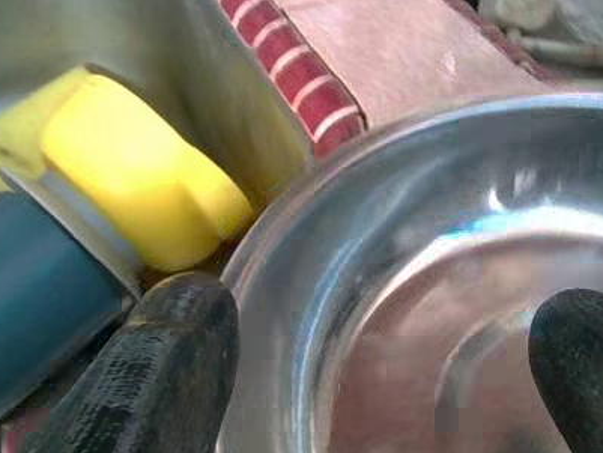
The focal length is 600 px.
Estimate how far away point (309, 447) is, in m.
0.12
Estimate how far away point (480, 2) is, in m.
0.47
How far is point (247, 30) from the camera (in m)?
0.23
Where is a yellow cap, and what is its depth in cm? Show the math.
Location: (155, 187)
Opposite edges: (67, 100), (216, 249)
Span in the image = √((216 - 67)² + (249 - 100)²) = 211 px
Actual span ≈ 9.8 cm
Depth = focal length × actual span / span in the image = 600 × 9.8 / 211 = 27.9 cm
